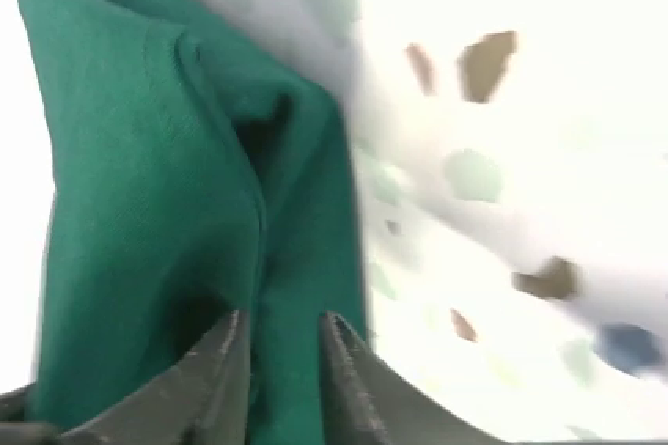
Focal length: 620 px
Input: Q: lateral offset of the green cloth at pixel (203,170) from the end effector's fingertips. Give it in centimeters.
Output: 2.0 left
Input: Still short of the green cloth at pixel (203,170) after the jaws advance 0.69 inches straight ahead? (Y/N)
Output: Y.
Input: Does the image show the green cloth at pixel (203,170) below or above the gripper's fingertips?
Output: Above.
